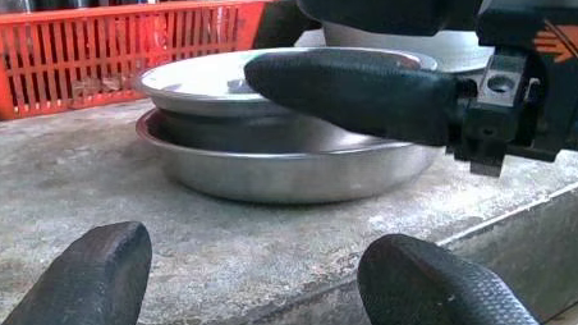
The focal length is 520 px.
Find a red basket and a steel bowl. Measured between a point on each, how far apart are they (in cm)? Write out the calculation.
Red basket: pixel (51, 60), depth ≈ 42.5 cm
Steel bowl: pixel (366, 165), depth ≈ 21.0 cm
Offset in the image plane ≈ 22.2 cm
Depth offset = 42.5 - 21.0 = 21.5 cm
Straight-line distance = √(offset in the image plane² + depth offset²) = √(22.2² + 21.5²) = 30.9 cm
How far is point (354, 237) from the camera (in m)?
0.202
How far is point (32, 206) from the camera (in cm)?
25.2
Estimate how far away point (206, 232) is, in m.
0.213
